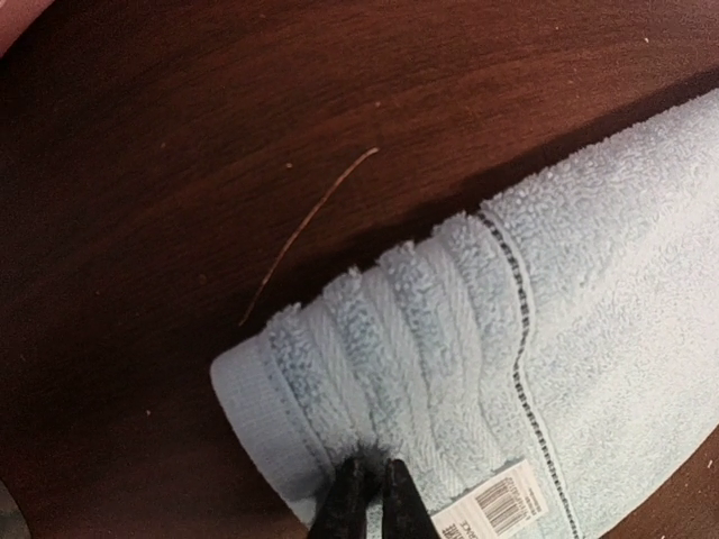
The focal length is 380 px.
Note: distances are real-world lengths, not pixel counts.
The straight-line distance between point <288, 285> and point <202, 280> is 2.1 centimeters.
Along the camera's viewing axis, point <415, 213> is 9.3 centimeters out.
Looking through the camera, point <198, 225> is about 8.4 centimeters away.
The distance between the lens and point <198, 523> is 9.1 centimeters.
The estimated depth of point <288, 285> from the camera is 8.9 centimeters.
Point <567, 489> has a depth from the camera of 10.4 centimeters.
